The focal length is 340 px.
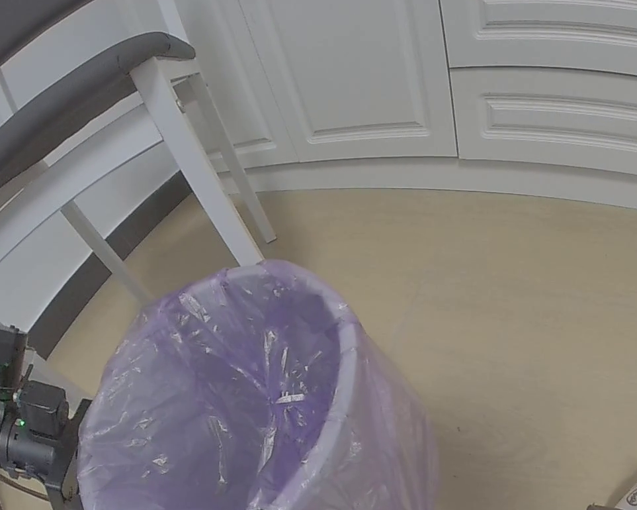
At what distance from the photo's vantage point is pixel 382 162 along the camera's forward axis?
31.18 inches

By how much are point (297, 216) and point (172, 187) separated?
25.04 inches

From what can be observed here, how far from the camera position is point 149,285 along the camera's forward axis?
91.7 centimetres

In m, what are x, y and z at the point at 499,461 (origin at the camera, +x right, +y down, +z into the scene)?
(0.188, 0.220, 0.290)

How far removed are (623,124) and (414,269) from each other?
45.0 centimetres

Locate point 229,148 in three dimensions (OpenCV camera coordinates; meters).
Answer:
(-0.178, -0.209, 0.699)

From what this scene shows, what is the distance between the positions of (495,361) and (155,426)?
0.387 meters

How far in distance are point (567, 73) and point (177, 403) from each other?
0.685m

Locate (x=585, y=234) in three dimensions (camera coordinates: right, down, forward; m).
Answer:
(0.464, -0.062, 0.499)

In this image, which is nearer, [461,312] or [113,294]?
[461,312]

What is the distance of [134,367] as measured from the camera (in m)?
0.266

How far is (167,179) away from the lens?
4.106 feet

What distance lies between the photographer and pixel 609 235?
47.7 centimetres

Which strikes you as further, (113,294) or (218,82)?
(113,294)

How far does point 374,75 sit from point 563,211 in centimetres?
45.3

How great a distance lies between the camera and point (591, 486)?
0.727ft

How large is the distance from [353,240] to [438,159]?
25.1cm

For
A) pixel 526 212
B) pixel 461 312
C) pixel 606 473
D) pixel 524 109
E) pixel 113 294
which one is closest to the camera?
pixel 606 473

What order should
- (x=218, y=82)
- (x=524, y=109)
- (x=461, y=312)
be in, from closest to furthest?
(x=461, y=312) → (x=524, y=109) → (x=218, y=82)

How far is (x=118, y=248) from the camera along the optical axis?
111.3 cm

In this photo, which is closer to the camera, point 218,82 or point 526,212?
point 526,212

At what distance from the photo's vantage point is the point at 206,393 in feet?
0.931

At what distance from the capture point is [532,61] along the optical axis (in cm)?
47.3
